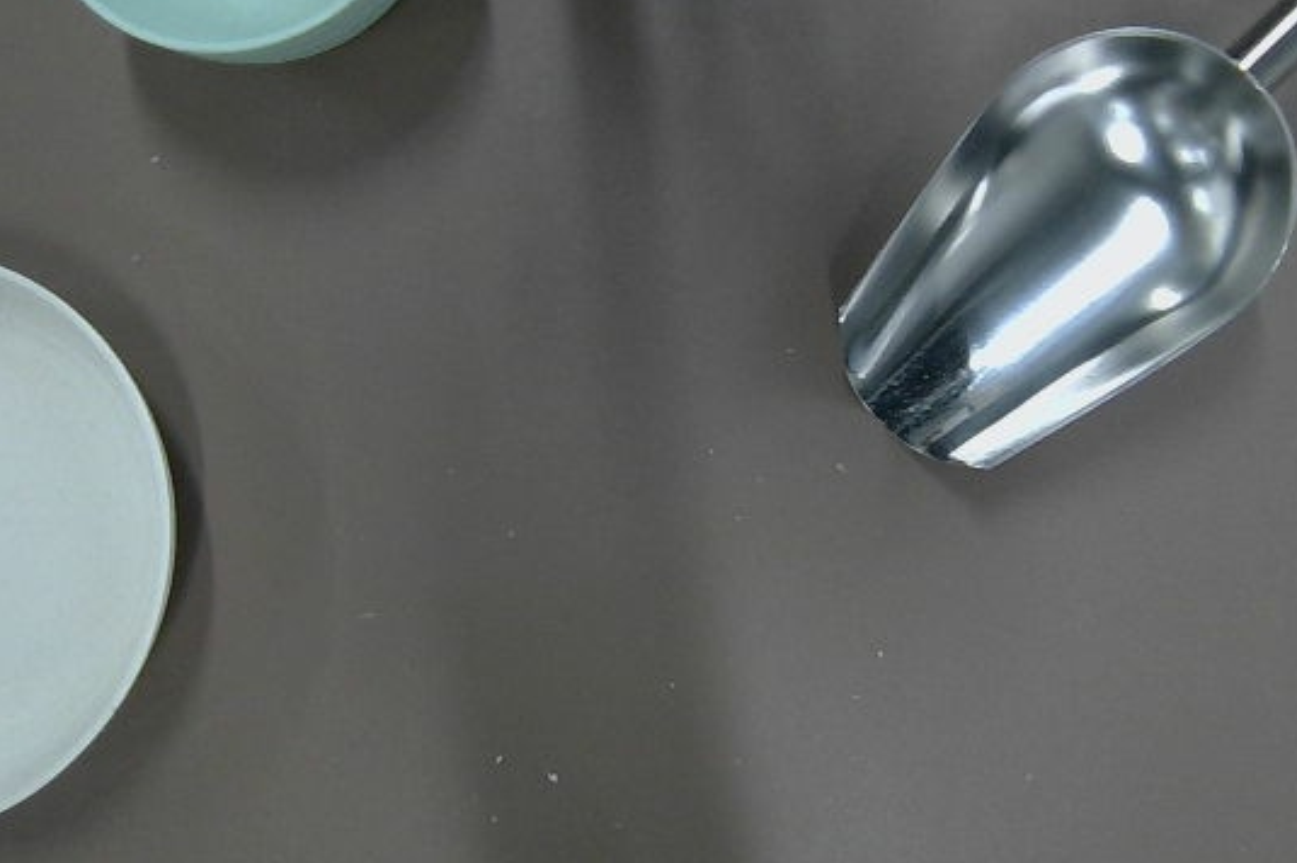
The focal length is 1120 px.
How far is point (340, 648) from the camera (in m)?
0.390
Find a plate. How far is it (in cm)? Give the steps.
Location: (44, 476)
Endpoints: (46, 292), (46, 784)
Size in the image = 784 - 292 = 492 px
Actual size ~ 16.5 cm
Distance from the camera = focal length * actual size / size in the image = 1120 * 16.5 / 492 = 37.6 cm
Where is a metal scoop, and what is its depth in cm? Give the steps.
Location: (1111, 212)
Endpoints: (1112, 31), (1267, 277)
Size in the image = sqrt((1267 - 1112)**2 + (277 - 31)**2) = 291 px
Actual size ~ 8.7 cm
Distance from the camera = focal length * actual size / size in the image = 1120 * 8.7 / 291 = 33.5 cm
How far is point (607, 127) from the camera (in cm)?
39.2
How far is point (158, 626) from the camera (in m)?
0.379
